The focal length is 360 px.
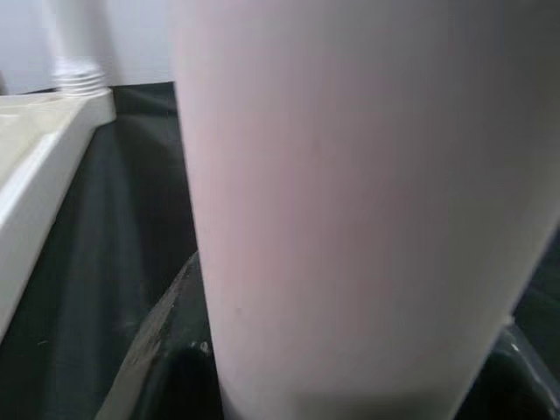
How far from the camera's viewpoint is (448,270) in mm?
49

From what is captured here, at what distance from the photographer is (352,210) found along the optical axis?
4.5cm

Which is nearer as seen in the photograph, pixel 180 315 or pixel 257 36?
pixel 257 36

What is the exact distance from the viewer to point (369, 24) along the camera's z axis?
37 millimetres

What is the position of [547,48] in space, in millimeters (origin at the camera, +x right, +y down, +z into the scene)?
(29, -17, 38)

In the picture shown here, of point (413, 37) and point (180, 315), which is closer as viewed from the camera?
point (413, 37)

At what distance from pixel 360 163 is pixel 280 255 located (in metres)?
0.017

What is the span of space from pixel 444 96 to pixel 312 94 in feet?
0.048

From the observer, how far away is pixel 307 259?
49mm

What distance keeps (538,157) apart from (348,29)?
0.029 meters

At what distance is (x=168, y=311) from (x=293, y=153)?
0.037 metres

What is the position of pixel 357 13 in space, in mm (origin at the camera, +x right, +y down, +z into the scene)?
(8, -20, 36)

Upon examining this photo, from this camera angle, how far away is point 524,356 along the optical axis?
0.058m

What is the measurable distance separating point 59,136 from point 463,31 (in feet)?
1.076

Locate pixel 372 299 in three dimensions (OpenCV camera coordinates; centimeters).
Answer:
(1.3, 1.4, 5.1)

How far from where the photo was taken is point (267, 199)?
0.047 meters

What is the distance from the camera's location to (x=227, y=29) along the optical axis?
0.041 m

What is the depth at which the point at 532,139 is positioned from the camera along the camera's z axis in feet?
0.140

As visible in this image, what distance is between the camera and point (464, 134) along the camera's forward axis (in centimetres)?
4.1
